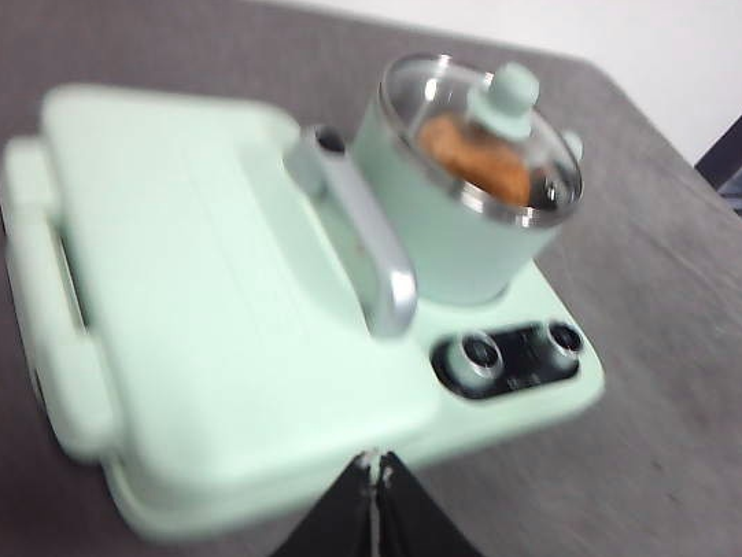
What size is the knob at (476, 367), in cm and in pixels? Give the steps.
Physical size ≈ 3.6 cm
Endpoints: (460, 335), (486, 387)
Size in the image = √((486 − 460)² + (387 − 335)²) = 58 px
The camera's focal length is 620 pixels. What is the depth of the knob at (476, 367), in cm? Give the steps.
Distance from the camera = focal length × physical size ÷ size in the image = 620 × 3.6 ÷ 58 = 38.5 cm
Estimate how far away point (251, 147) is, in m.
0.405
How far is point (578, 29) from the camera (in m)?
0.989
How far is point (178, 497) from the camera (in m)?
0.267
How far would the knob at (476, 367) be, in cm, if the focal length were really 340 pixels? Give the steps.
Distance from the camera = focal length × physical size ÷ size in the image = 340 × 3.6 ÷ 58 = 21.1 cm
